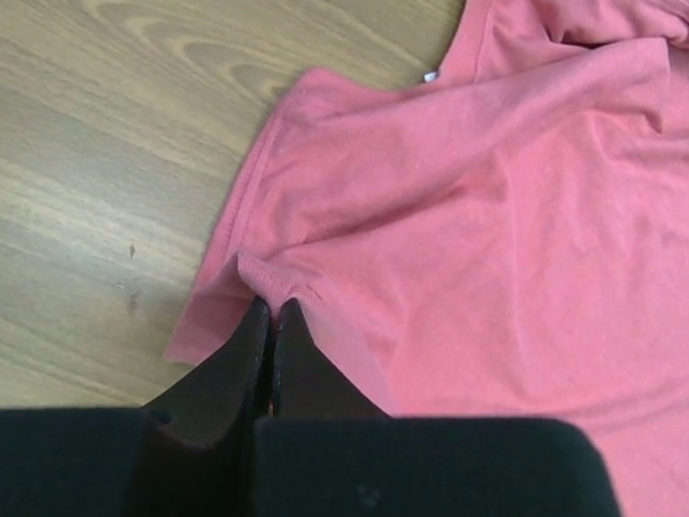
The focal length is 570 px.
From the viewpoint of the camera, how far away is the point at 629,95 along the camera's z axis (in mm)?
359

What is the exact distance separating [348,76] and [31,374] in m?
0.220

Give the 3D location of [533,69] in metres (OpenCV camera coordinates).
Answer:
(0.110, -0.111, 0.339)

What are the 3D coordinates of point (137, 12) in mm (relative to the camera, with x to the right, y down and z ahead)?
(-103, -123, 274)

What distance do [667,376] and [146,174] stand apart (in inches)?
13.43

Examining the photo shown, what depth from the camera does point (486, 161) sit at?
323 millimetres

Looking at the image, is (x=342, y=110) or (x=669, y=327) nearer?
(x=342, y=110)

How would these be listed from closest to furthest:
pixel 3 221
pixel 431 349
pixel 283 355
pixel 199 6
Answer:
pixel 283 355
pixel 3 221
pixel 199 6
pixel 431 349

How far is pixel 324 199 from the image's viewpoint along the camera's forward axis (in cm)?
29.0

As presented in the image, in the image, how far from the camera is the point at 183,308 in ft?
0.901

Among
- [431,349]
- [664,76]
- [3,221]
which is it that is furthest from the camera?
[664,76]

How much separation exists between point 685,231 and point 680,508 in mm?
177

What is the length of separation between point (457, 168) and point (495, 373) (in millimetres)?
118

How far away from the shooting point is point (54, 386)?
0.824 feet

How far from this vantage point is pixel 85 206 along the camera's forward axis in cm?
26.0

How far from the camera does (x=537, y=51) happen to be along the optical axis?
1.124ft

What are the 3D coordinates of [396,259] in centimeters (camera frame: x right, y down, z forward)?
(2.7, 0.0, 30.4)

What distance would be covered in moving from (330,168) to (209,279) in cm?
8.4

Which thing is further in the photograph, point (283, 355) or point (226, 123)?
point (226, 123)

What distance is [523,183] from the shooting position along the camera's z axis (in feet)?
1.123

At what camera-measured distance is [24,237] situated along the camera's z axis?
250 mm

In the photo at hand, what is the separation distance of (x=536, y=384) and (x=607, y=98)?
0.178 m

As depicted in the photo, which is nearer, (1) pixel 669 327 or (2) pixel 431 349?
(2) pixel 431 349
